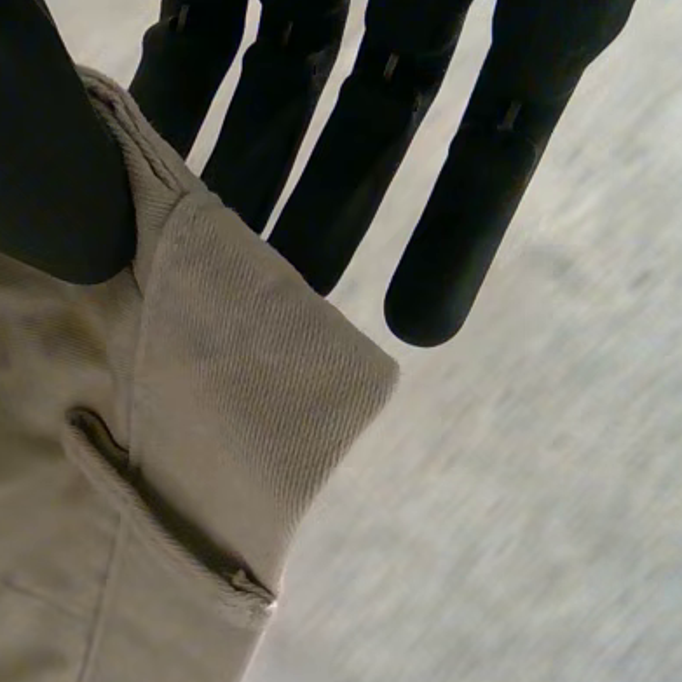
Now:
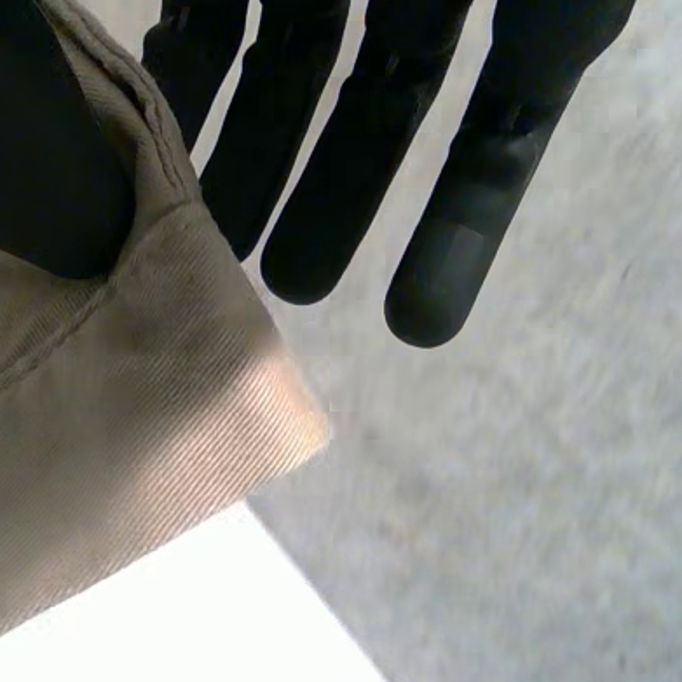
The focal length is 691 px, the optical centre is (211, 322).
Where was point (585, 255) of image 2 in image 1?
[460, 387]
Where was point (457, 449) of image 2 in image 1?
[383, 635]
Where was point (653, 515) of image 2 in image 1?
[616, 668]
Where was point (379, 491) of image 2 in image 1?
out of view
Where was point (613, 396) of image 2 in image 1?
[532, 536]
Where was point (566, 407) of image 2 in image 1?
[487, 559]
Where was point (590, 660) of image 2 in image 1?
out of view
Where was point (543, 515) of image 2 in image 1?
out of view
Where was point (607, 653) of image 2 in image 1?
out of view
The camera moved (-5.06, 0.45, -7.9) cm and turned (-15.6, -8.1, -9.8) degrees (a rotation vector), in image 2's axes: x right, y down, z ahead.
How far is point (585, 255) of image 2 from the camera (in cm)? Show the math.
Same point in image 1: (460, 387)
Lens distortion: small
Without the rotation = (460, 387) rotated by (15.6, 8.1, 9.8) degrees = (579, 250)
Shift in x = 579 - 585 = -6 px, too small to triangulate
Depth by eye ≈ 63.6 cm
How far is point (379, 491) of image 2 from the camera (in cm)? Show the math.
Same point in image 1: out of view, so can't triangulate
Depth by eye ≈ 72.6 cm
